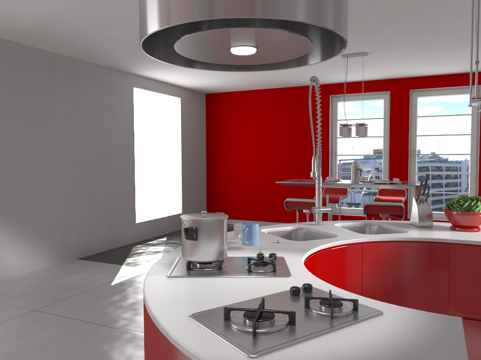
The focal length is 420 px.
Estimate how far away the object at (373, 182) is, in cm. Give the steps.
Opposite edges: (362, 182), (384, 182)
Physical span ≈ 26.8 cm
Apparent span = 384 - 362 = 22 px
Depth = focal length × physical span / apparent span = 420 × 26.8 / 22 = 511.6 cm
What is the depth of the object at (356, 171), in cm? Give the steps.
Opposite edges: (356, 159), (355, 184)
Physical span ≈ 30.5 cm
Apparent span = √((356 - 355)² + (184 - 159)²) = 25 px
Depth = focal length × physical span / apparent span = 420 × 30.5 / 25 = 512.4 cm
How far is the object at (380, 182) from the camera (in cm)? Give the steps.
Opposite edges: (372, 182), (392, 182)
Physical span ≈ 23.1 cm
Apparent span = 392 - 372 = 20 px
Depth = focal length × physical span / apparent span = 420 × 23.1 / 20 = 485.1 cm
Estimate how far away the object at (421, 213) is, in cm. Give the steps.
Opposite edges: (414, 197), (414, 225)
Physical span ≈ 17.7 cm
Apparent span = 225 - 197 = 28 px
Depth = focal length × physical span / apparent span = 420 × 17.7 / 28 = 265.5 cm
